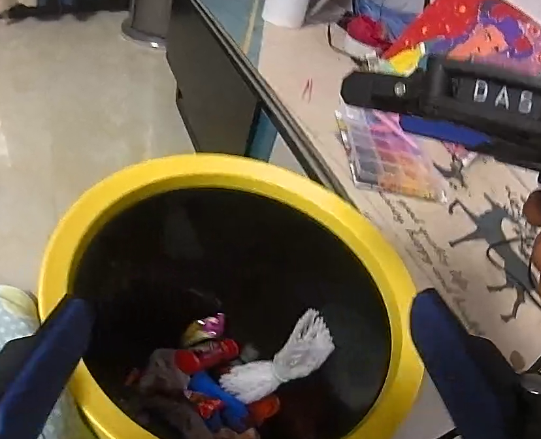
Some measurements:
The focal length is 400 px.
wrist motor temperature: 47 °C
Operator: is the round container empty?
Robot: No, it has items inside
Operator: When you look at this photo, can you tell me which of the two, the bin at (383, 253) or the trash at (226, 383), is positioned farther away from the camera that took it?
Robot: The trash
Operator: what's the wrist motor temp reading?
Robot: 47 °C
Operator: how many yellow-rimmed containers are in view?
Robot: One
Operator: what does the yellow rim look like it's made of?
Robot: Plastic
